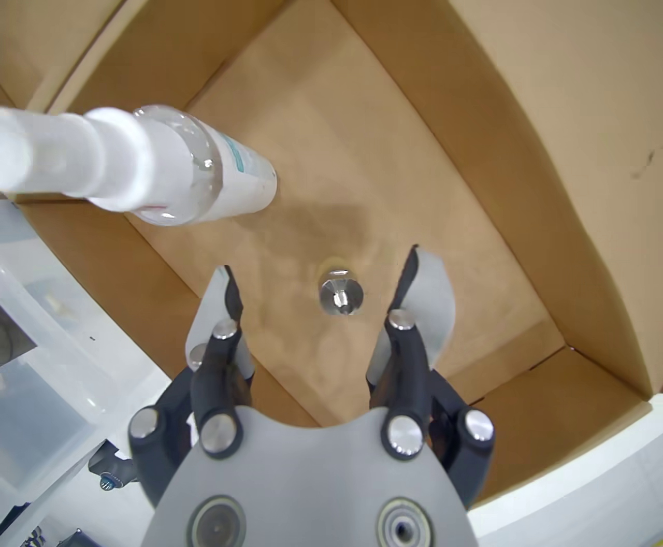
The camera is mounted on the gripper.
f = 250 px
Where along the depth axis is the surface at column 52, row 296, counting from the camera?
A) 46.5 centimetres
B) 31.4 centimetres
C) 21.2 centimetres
C) 21.2 centimetres
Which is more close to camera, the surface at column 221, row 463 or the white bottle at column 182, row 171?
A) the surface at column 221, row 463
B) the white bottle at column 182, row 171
A) the surface at column 221, row 463
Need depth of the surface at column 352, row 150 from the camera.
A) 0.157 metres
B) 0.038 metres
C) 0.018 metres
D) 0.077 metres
A) 0.157 metres
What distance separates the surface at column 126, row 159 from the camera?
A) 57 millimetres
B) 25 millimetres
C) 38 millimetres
A) 57 millimetres
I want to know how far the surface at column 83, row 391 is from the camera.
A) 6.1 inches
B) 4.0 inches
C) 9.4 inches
C) 9.4 inches
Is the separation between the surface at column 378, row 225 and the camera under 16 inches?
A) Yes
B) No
A) Yes
